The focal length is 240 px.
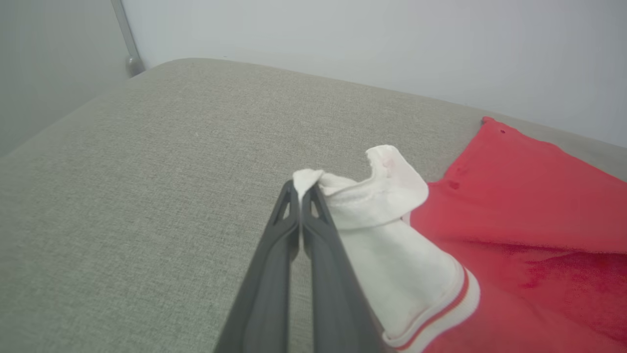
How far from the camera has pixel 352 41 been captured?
555 millimetres

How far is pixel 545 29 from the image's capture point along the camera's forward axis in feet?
1.52

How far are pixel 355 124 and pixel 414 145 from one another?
77mm

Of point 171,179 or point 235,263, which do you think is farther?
point 171,179

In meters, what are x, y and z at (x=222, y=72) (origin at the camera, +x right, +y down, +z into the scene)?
(-0.151, -0.162, 0.401)

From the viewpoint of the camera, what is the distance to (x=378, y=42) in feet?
1.79

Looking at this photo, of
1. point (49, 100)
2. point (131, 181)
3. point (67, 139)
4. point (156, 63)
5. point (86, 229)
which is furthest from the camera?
point (156, 63)

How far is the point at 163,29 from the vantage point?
0.63 meters

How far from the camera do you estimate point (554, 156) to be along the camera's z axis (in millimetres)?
296

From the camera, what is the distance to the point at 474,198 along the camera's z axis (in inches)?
9.27

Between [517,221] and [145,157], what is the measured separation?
363 millimetres

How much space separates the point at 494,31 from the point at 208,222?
647 mm

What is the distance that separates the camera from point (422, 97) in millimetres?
423

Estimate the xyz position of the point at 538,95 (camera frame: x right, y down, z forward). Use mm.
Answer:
(541, -176, 547)

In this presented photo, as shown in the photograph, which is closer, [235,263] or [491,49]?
[235,263]

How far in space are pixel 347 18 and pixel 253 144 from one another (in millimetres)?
431

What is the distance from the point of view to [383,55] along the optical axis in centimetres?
56.1

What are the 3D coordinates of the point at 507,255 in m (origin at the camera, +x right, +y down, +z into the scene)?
(0.171, 0.076, 0.203)

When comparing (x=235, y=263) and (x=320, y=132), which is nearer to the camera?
(x=235, y=263)

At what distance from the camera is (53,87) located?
1.624 ft

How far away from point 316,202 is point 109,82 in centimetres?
80.0

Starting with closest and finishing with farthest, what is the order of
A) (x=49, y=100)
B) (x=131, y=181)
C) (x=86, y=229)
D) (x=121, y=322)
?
(x=121, y=322) → (x=86, y=229) → (x=131, y=181) → (x=49, y=100)

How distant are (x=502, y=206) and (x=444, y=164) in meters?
0.07
